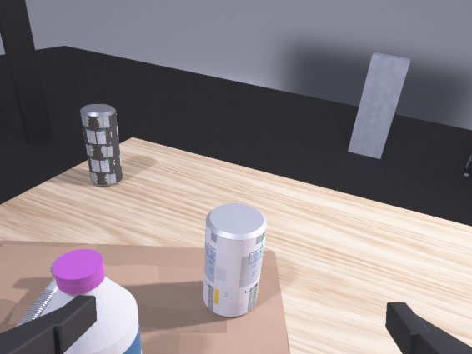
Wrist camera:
How far forward is the bottle, measured from the fingertips along where the gripper points?
Options: 0.161 meters | 0.110 meters
0.110 meters
Looking at the wrist camera feed, what's the up/down separation between the bottle and the gripper's pointing line?
Options: 0.076 meters down | 0.076 meters up
0.076 meters down
Is the can near (233, 258) less than 0.4 meters away from the gripper tips or not?
Options: Yes | No
Yes
How far ahead of your fingertips is the surface at (238, 288), counting only the way the gripper faces?
Options: 0.262 meters | 0.465 meters
0.262 meters
For alignment with the bottle, what lateral step should the arm take?
Options: 0.102 meters to the left | 0.102 meters to the right
0.102 meters to the left
Gripper needs to go left or right to reach the surface at (190, 303)?
Options: left | right
left
distance left right from fingers to the surface at (238, 288)?
Options: 0.027 meters to the left | 0.027 meters to the right
0.027 meters to the left
